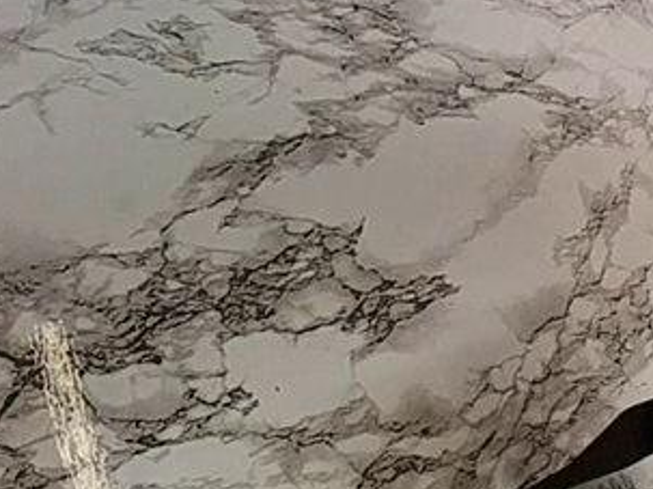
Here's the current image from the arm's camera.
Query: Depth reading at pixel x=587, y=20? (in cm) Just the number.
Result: 53.8
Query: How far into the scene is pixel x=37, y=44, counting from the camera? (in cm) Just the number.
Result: 32.4
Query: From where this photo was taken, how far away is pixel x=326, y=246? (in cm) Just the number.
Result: 33.7
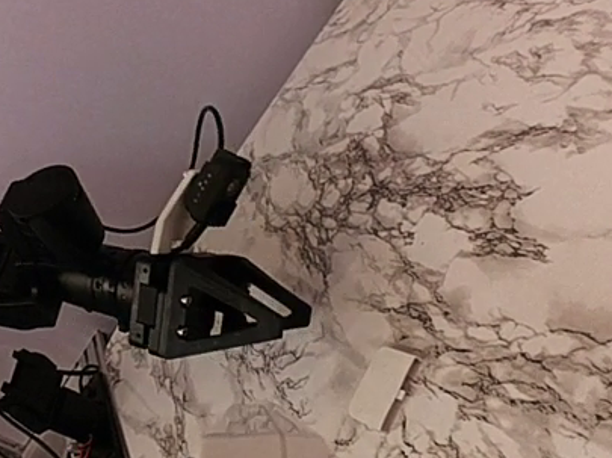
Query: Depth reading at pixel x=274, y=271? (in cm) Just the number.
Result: 52.7
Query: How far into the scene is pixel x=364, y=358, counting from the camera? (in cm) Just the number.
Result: 37.5
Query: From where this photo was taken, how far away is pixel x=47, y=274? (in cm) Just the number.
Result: 38.1
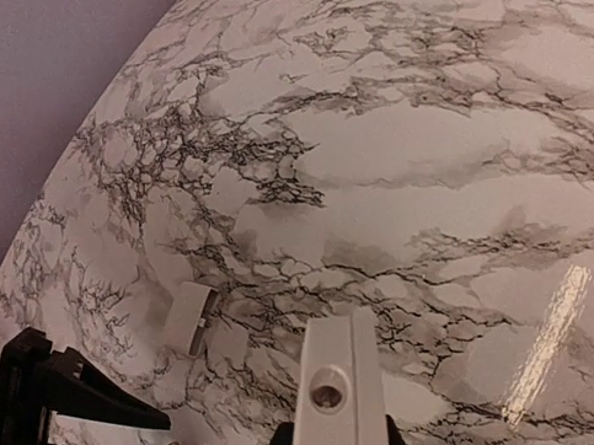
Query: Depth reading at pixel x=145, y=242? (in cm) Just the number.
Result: 39.3
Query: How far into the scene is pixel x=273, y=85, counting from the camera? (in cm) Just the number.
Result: 39.9
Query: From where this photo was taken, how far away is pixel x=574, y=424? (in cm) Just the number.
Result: 15.8
